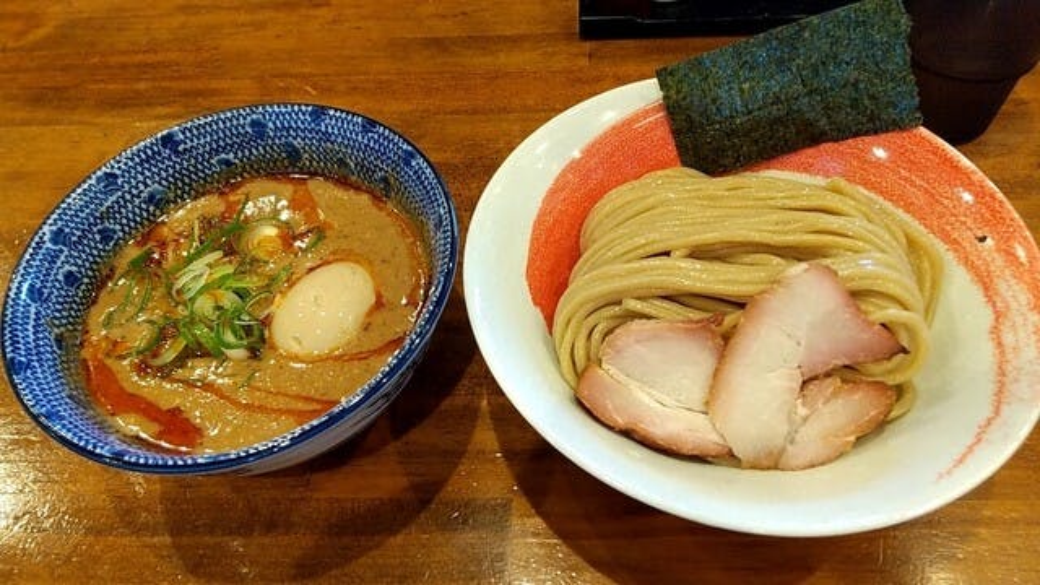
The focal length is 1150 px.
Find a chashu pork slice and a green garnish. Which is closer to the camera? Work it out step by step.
Chashu pork slice: pixel (787, 358), depth ≈ 42.7 cm
Green garnish: pixel (208, 291), depth ≈ 49.1 cm
Comparison: 42.7 < 49.1
Closer to the camera: chashu pork slice
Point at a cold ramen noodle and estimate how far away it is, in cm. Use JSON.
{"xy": [748, 314], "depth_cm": 43.3}
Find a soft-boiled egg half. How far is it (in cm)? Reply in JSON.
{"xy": [322, 311], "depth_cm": 48.1}
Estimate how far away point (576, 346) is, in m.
0.463
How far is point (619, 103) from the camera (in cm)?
51.6
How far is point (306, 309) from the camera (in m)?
0.484
